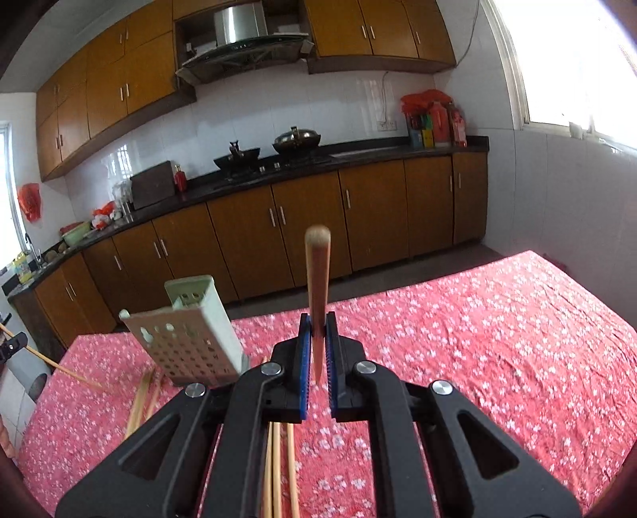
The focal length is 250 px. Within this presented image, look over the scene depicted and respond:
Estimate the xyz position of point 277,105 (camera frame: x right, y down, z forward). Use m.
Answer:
(-0.299, -1.131, 1.545)

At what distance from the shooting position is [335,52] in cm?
114.3

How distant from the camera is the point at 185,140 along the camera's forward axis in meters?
1.523

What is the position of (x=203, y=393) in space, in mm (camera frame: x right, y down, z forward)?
(-34, 40, 60)

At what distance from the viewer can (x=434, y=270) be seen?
1.514 metres

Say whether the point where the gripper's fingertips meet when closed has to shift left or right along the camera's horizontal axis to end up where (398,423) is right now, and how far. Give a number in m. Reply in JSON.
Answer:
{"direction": "right", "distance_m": 0.019}

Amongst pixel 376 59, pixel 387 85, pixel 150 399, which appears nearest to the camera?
pixel 150 399

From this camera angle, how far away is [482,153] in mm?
1353

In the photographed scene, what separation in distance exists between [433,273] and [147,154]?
2319 millimetres

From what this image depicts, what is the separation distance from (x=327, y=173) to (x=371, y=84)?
103.0 centimetres

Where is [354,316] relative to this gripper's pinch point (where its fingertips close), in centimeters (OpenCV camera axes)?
(5.8, 5.5, 25.6)

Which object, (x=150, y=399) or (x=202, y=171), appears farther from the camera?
(x=202, y=171)

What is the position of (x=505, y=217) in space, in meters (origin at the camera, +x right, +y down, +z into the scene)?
(1.348, -0.298, 1.381)

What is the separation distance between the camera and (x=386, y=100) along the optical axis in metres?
1.635

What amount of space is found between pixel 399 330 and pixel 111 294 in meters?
1.930

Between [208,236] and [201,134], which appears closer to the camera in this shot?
[208,236]

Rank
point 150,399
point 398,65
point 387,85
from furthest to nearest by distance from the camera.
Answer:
point 387,85, point 398,65, point 150,399

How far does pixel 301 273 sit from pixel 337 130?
3.638 feet

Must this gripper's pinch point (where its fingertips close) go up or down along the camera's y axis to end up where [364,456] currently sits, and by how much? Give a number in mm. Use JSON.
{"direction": "down", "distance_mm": 159}

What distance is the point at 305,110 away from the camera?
1.593 metres

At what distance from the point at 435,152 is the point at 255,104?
1.297 m

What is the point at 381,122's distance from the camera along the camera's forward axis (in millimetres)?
1706

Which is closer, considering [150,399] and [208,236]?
[150,399]

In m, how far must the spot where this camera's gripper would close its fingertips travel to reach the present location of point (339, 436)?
0.172

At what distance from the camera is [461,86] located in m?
1.316

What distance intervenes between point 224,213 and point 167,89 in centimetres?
95.1

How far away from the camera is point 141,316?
22.2 cm
